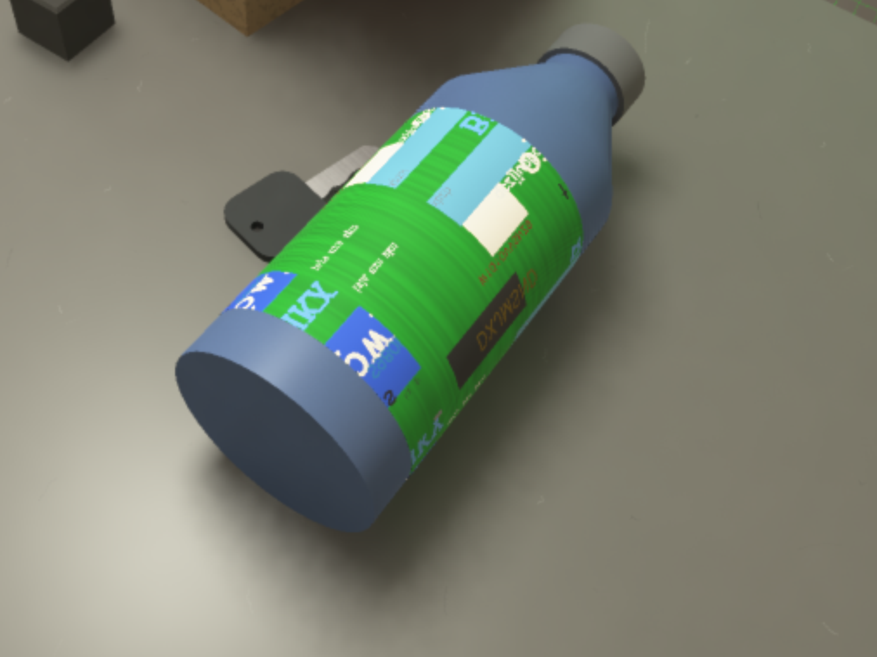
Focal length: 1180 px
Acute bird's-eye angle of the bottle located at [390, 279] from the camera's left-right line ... 56 deg
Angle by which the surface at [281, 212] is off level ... 0 deg
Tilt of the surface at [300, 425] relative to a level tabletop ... 90 deg
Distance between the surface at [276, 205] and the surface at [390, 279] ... 93 mm
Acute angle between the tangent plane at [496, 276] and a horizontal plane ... 48 deg
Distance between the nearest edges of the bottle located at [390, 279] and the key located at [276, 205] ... 19 mm
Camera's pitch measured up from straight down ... 33 deg
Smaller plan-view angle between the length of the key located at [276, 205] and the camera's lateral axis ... 43 deg
